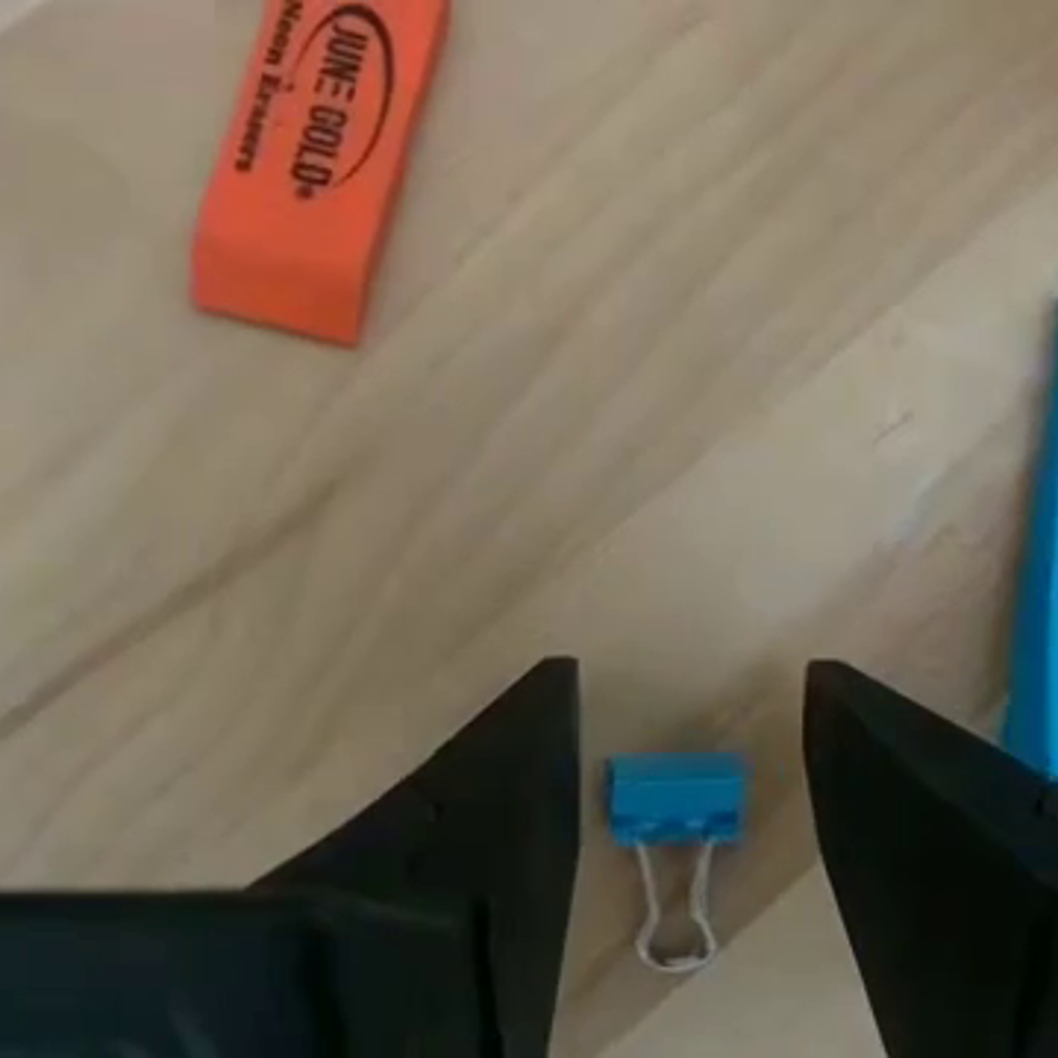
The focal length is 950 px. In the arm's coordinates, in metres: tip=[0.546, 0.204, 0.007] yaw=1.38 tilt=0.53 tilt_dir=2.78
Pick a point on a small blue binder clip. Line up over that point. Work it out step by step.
Small blue binder clip: at (674, 792)
Spot straight below the gripper: (686, 695)
Error right in the picture ≈ -0.002 m
Error up in the picture ≈ -0.010 m
Picture right, in the arm's axes = (cos(yaw), sin(yaw)) = (cos(1.38), sin(1.38)) = (0.190, 0.982)
Picture up, in the arm's axes = (-sin(yaw), cos(yaw)) = (-0.982, 0.190)
Move = error right × picture right + error up × picture up = -0.002 × (0.190, 0.982) + (-0.010) × (-0.982, 0.190) = (0.009, -0.004) m
Goal = tip + move = (0.546, 0.204) + (0.009, -0.004) = (0.555, 0.200) m
Distance to move = √(0.009² + (-0.004)²) = 0.010 m
Already lined up (within 0.02 m)? 0.010 < 0.02, so yes
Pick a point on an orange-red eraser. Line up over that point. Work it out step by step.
Orange-red eraser: at (324, 148)
Spot straight below the gripper: (686, 695)
Error right in the picture ≈ -0.042 m
Error up in the picture ≈ 0.061 m
Picture right, in the arm's axes = (cos(yaw), sin(yaw)) = (cos(1.38), sin(1.38)) = (0.190, 0.982)
Picture up, in the arm's axes = (-sin(yaw), cos(yaw)) = (-0.982, 0.190)
Move = error right × picture right + error up × picture up = -0.042 × (0.190, 0.982) + 0.061 × (-0.982, 0.190) = (-0.068, -0.030) m
Goal = tip + move = (0.546, 0.204) + (-0.068, -0.030) = (0.478, 0.174) m
Distance to move = √((-0.068)² + (-0.030)²) = 0.074 m
Already lined up (within 0.02 m)? 0.074 ≥ 0.02, so no
